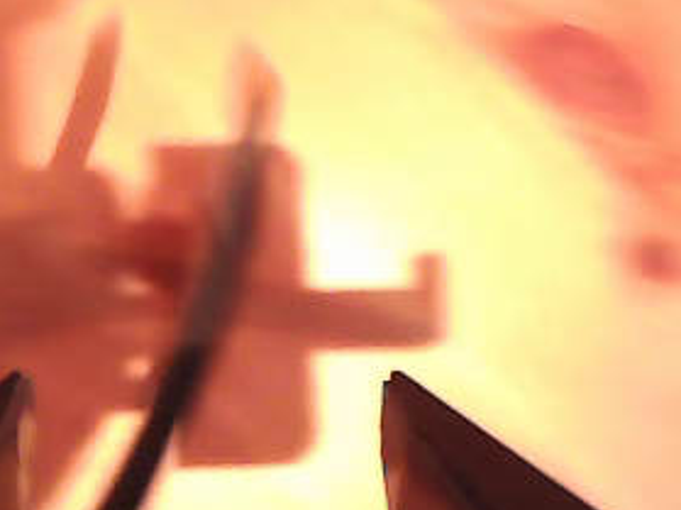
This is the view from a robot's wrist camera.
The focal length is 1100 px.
Prompt: Along the viewing direction, how far away is the surface at column 599, row 135? (in cm) A rough figure will do. Answer in JSON.
Response: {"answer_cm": 24}

Prompt: Tell me the distance between the surface at column 599, row 135 and the surface at column 98, row 276. (in cm) A rough figure will do. Answer in JSON.
Response: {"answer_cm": 11}

Prompt: I need to know if the surface at column 45, row 433 is closer than 9 cm to the camera. Answer in JSON.
Response: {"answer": false}

Prompt: Along the viewing direction, how far away is the surface at column 140, row 30? (in cm) A rough figure will do. Answer in JSON.
Response: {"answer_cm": 22}

